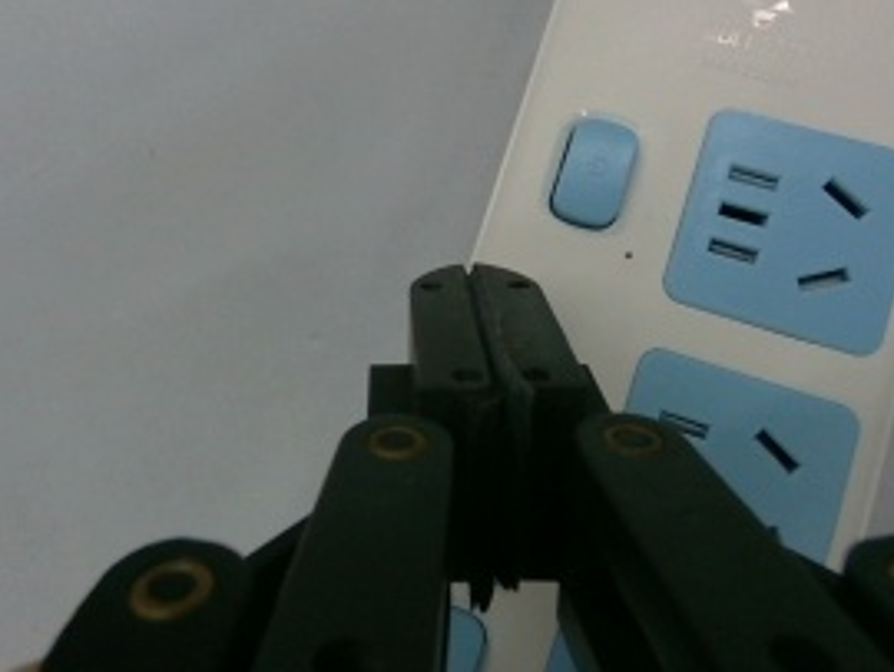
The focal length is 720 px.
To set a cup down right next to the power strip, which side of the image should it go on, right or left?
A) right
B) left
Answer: A
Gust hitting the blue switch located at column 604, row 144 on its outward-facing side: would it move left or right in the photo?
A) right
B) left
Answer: B
